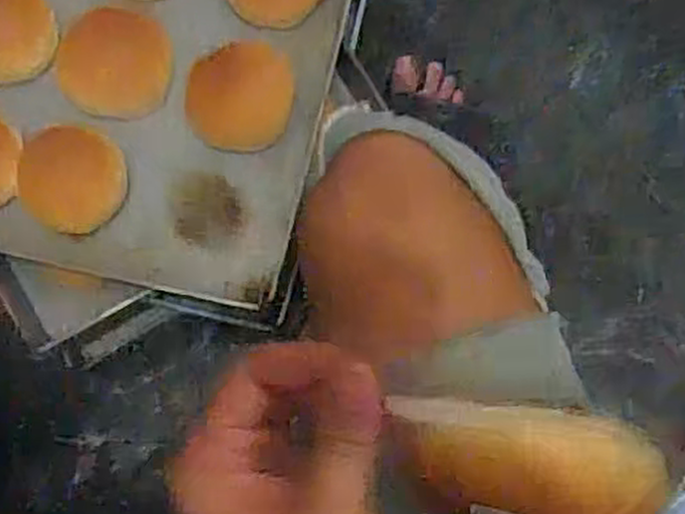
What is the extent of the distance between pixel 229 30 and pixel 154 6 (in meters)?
0.076

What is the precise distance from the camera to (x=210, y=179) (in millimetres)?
749

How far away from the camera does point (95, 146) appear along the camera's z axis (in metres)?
0.730

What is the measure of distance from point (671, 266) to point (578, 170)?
15.7cm

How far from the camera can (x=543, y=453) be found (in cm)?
27.0

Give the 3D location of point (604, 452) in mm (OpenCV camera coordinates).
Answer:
(89, 66, 266)

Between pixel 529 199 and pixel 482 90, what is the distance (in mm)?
149

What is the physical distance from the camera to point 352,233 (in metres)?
0.428

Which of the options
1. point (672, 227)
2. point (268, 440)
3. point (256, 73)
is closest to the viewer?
point (268, 440)

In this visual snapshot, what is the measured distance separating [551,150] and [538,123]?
0.038m

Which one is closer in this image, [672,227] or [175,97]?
[175,97]

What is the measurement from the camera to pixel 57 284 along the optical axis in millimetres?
741

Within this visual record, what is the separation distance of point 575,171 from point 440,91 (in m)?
0.194

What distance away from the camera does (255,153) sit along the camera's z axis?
744 millimetres

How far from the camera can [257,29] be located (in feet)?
2.588

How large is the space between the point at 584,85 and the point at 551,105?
4.4 cm

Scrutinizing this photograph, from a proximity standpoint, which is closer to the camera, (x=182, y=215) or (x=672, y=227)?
(x=182, y=215)

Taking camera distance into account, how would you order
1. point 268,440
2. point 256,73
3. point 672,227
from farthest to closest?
point 672,227 → point 256,73 → point 268,440

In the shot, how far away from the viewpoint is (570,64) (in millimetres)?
984

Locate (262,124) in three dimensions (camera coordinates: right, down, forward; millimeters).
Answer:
(-74, -121, 738)

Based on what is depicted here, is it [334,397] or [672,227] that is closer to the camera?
[334,397]

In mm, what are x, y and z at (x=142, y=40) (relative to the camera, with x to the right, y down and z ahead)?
(-197, -211, 791)

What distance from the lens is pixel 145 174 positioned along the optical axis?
0.743 meters
